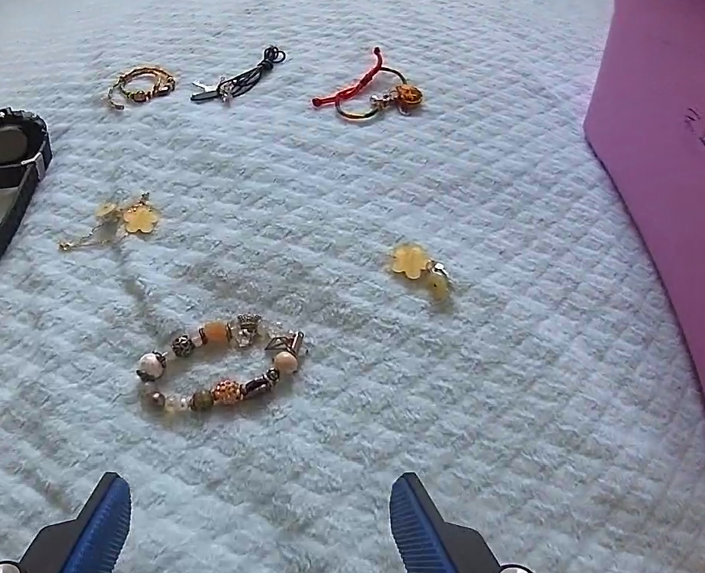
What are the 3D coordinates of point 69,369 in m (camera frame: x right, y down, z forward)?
(-0.138, 0.037, 0.197)

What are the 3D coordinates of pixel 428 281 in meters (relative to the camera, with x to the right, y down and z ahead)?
(0.039, -0.003, 0.238)

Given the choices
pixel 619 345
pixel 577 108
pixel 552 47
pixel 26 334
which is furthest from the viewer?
pixel 552 47

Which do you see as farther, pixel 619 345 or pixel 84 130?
pixel 84 130

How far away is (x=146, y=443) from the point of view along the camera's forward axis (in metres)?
0.18

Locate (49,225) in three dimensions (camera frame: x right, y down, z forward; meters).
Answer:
(-0.187, -0.047, 0.251)

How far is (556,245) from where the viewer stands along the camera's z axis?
0.27 m

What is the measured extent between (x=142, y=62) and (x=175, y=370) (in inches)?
12.17

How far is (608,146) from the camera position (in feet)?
1.00

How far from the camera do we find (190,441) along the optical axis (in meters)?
0.18

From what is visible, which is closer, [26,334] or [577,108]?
[26,334]

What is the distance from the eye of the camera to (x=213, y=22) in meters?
0.41

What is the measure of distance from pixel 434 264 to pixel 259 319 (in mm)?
93

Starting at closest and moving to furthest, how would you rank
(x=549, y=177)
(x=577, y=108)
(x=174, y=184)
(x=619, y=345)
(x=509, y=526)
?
(x=509, y=526) < (x=619, y=345) < (x=174, y=184) < (x=549, y=177) < (x=577, y=108)

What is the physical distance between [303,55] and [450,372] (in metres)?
0.29

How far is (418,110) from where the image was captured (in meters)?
0.33

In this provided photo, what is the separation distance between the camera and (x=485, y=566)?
7.9 cm

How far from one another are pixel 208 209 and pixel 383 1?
35.4 cm

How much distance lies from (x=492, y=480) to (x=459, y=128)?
0.776 feet

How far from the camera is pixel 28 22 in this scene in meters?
0.46

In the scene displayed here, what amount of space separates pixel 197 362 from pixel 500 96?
31.5cm

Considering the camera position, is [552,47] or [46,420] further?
[552,47]

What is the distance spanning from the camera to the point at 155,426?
187 millimetres
